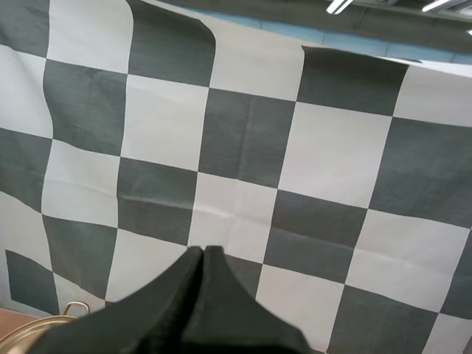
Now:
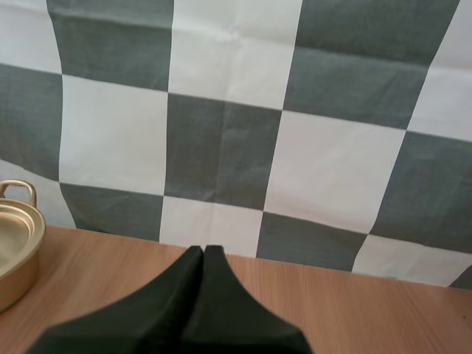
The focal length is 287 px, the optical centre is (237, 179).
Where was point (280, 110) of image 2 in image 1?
[261, 264]
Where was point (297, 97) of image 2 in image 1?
[272, 257]
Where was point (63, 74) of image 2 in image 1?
[118, 228]
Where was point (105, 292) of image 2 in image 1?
out of view
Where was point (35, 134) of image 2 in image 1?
[93, 265]
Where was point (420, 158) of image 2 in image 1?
[355, 302]
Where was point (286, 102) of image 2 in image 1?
[265, 259]
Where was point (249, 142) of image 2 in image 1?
[240, 281]
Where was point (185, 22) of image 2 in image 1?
[201, 207]
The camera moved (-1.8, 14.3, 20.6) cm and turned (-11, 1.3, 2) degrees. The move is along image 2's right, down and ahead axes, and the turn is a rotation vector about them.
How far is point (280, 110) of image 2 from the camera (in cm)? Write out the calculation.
In image 1: (261, 264)
Lens distortion: small
With the camera's turn undone = (261, 264) rotated by (11, -1.3, -2) degrees = (256, 206)
Disparity in y = 206 - 110 = 96 px
Pixels from centre = 206 - 179 = 27 px
Depth = (focal length * move down - pixels from centre * move ahead) / disparity = (287 * 14.3 - 27 * 20.6) / 96 = (4104.1 - 556.2) / 96 = 3547.9 / 96 = 37.0 cm
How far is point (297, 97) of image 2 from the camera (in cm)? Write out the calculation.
In image 1: (272, 257)
Lens distortion: small
With the camera's turn undone = (272, 257) rotated by (11, -1.3, -2) degrees = (266, 199)
Disparity in y = 199 - 97 = 102 px
Pixels from centre = 199 - 179 = 20 px
Depth = (focal length * move down - pixels from centre * move ahead) / disparity = (287 * 14.3 - 20 * 20.6) / 102 = (4104.1 - 412) / 102 = 3692.1 / 102 = 36.2 cm
